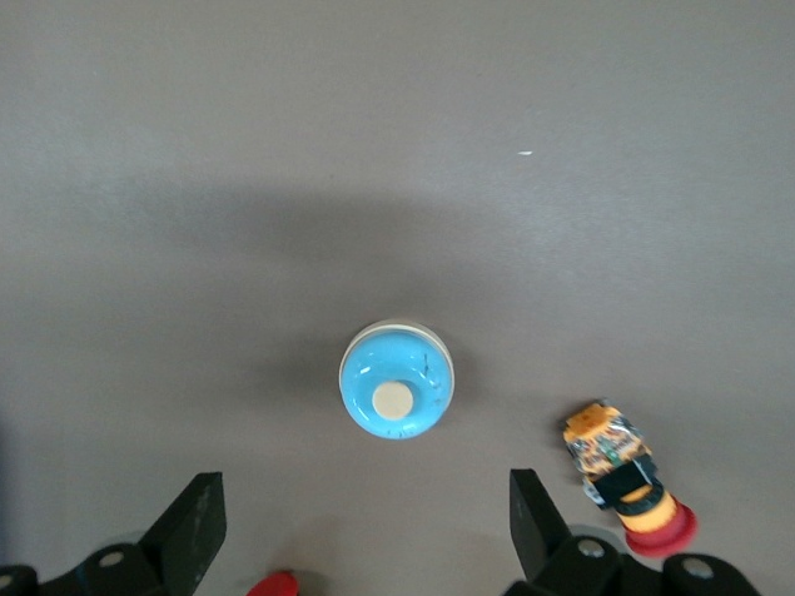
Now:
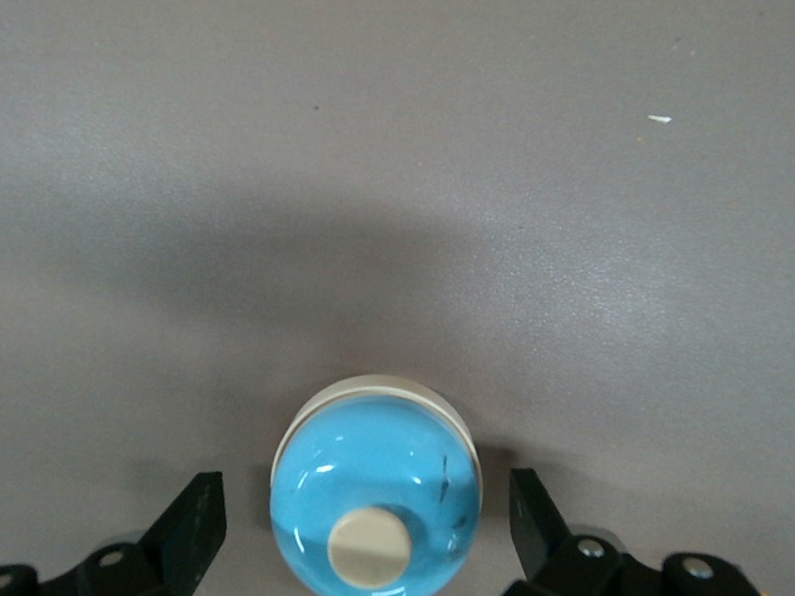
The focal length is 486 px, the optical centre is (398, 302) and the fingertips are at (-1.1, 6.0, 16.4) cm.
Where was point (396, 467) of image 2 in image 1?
[401, 363]
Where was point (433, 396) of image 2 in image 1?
[421, 327]
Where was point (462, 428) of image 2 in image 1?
[439, 343]
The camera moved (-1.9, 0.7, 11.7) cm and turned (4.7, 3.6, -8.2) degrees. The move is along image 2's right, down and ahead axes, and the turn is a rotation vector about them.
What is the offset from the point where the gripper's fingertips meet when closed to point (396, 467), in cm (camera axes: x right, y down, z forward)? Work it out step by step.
In image 1: (401, 363)
Lens distortion: small
Without the rotation = (401, 363) rotated by (-4.7, -3.6, 8.2) degrees = (359, 402)
Shift in y = 402 - 467 = -65 px
Pixels from centre = 402 - 302 = 100 px
Depth = (focal length * move down - pixels from centre * move ahead) / shift = (486 * 0.7 - 100 * 11.7) / (-65) = (340.2 - 1170) / (-65) = -829.8 / (-65) = 12.8 cm
Right of the camera = (x - centre x) * depth / focal length = (396 - 398) * 12.8 / 486 = -0.1 cm
Down from the camera = (y - centre y) * depth / focal length = (467 - 302) * 12.8 / 486 = 4.3 cm
Offset = (right, down, depth) - fingertips = (-0.1, 4.3, 12.8) - (-1.1, 6.0, 16.4) = (1.0, -1.7, -3.6) cm
Between the fingers? no
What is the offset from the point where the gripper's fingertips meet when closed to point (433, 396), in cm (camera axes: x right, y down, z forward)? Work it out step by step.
In image 1: (421, 327)
Lens distortion: small
Without the rotation = (421, 327) rotated by (-4.7, -3.6, 8.2) degrees = (384, 368)
Shift in x = 384 - 433 = -49 px
Pixels from centre = 384 - 398 = -14 px
Depth = (focal length * move right - pixels from centre * move ahead) / shift = (486 * (-1.9) - (-14) * 11.7) / (-49) = (-923.4 - (-163.8)) / (-49) = -759.6 / (-49) = 15.5 cm
Right of the camera = (x - centre x) * depth / focal length = (433 - 398) * 15.5 / 486 = 1.1 cm
Down from the camera = (y - centre y) * depth / focal length = (396 - 302) * 15.5 / 486 = 3.0 cm
Offset = (right, down, depth) - fingertips = (1.1, 3.0, 15.5) - (-1.1, 6.0, 16.4) = (2.2, -3.0, -0.9) cm
Between the fingers? no
